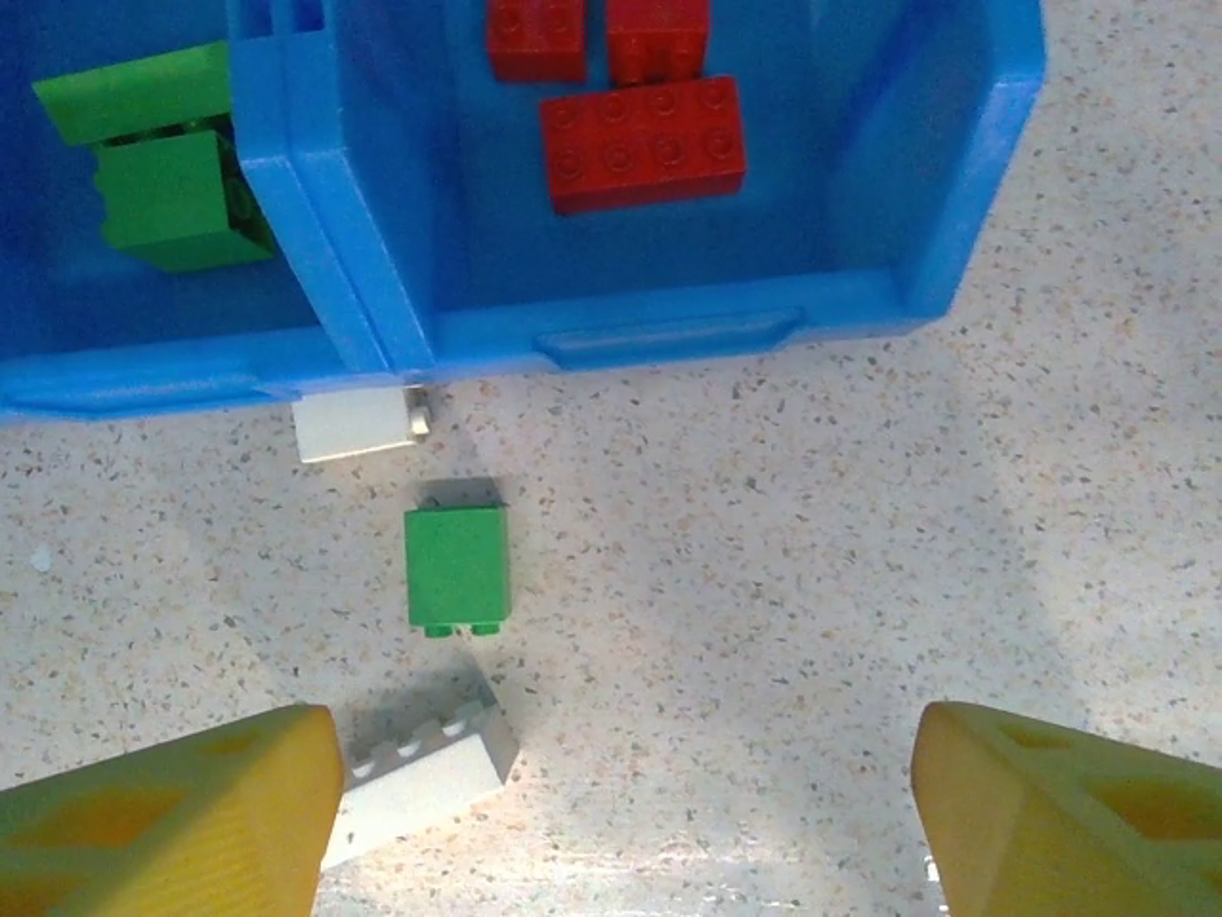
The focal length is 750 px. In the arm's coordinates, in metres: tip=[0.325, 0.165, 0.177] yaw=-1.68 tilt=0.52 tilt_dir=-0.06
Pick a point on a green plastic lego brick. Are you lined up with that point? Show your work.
Green plastic lego brick: pixel (455, 545)
Where the gripper would land: (638, 597)
Gap right in the picture ≈ -0.059 m
Gap up in the picture ≈ 0.019 m
Picture right, in the arm's axes = (cos(yaw), sin(yaw)) = (cos(-1.68), sin(-1.68)) = (-0.109, -0.994)
Picture up, in the arm's axes = (-sin(yaw), cos(yaw)) = (0.994, -0.109)
Move = gap right × picture right + gap up × picture up = -0.059 × (-0.109, -0.994) + 0.019 × (0.994, -0.109) = (0.025, 0.057) m
Goal = tip + move = (0.325, 0.165) + (0.025, 0.057) = (0.350, 0.222) m
Length of the move = √(0.025² + 0.057²) = 0.062 m
Lined up (within 0.02 m)? 0.062 ≥ 0.02, so no
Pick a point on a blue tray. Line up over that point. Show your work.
Blue tray: pixel (392, 163)
Where the gripper would land: (638, 597)
Gap right in the picture ≈ -0.058 m
Gap up in the picture ≈ 0.114 m
Picture right, in the arm's axes = (cos(yaw), sin(yaw)) = (cos(-1.68), sin(-1.68)) = (-0.109, -0.994)
Picture up, in the arm's axes = (-sin(yaw), cos(yaw)) = (0.994, -0.109)
Move = gap right × picture right + gap up × picture up = -0.058 × (-0.109, -0.994) + 0.114 × (0.994, -0.109) = (0.120, 0.045) m
Goal = tip + move = (0.325, 0.165) + (0.120, 0.045) = (0.445, 0.210) m
Length of the move = √(0.120² + 0.045²) = 0.128 m
Lined up to begin with (within 0.02 m)? 0.128 ≥ 0.02, so no
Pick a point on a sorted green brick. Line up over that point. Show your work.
Sorted green brick: pixel (184, 214)
Where the gripper would land: (638, 597)
Gap right in the picture ≈ -0.139 m
Gap up in the picture ≈ 0.123 m
Picture right, in the arm's axes = (cos(yaw), sin(yaw)) = (cos(-1.68), sin(-1.68)) = (-0.109, -0.994)
Picture up, in the arm's axes = (-sin(yaw), cos(yaw)) = (0.994, -0.109)
Move = gap right × picture right + gap up × picture up = -0.139 × (-0.109, -0.994) + 0.123 × (0.994, -0.109) = (0.137, 0.125) m
Goal = tip + move = (0.325, 0.165) + (0.137, 0.125) = (0.462, 0.290) m
Length of the move = √(0.137² + 0.125²) = 0.185 m
Lined up to begin with (within 0.02 m)? 0.185 ≥ 0.02, so no
